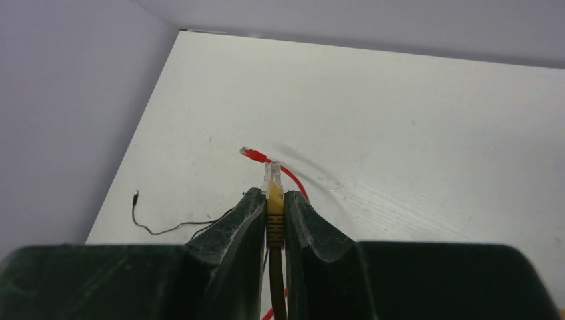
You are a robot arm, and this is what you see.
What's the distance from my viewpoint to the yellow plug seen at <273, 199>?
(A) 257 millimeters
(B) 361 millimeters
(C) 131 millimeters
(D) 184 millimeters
(C)
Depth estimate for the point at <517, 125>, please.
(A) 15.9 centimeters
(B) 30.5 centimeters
(B)
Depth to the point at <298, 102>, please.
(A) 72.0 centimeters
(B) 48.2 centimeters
(B)
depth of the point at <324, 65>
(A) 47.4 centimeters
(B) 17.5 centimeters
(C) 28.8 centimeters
(A)
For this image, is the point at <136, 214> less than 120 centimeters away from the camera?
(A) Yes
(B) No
(A)
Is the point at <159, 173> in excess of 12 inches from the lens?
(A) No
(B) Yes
(B)
